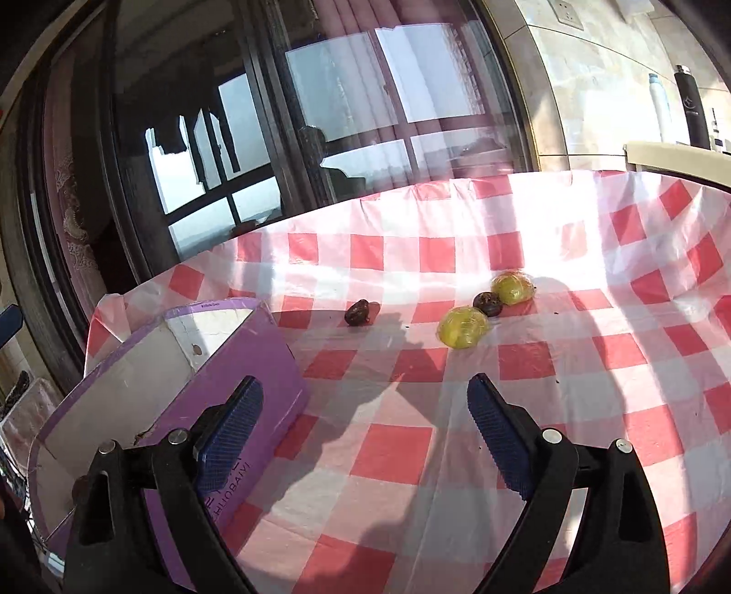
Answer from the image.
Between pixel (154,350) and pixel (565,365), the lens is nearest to pixel (565,365).
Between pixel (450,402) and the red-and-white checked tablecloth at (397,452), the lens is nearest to the red-and-white checked tablecloth at (397,452).
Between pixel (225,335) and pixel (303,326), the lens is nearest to pixel (225,335).
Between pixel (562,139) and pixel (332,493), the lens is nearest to pixel (332,493).
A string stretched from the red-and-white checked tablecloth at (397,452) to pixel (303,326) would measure 0.290 metres.
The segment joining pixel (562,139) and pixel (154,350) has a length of 0.814 metres.
